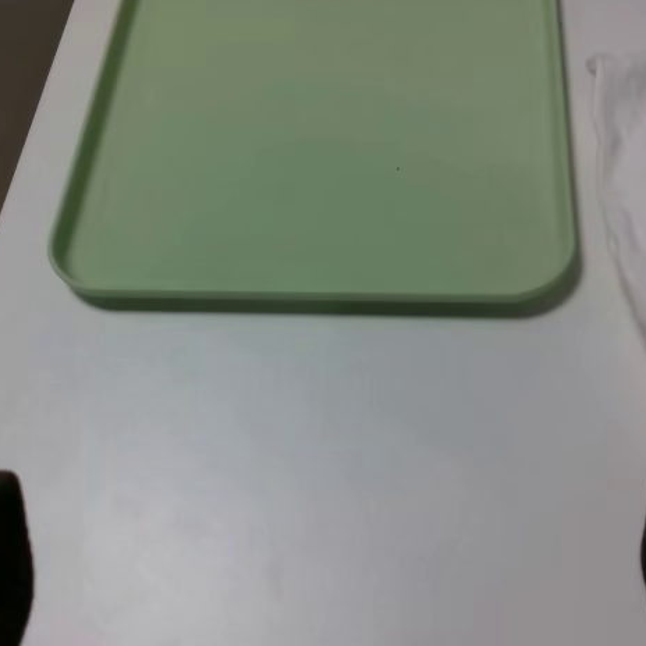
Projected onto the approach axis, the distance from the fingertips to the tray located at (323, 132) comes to 0.348 m.
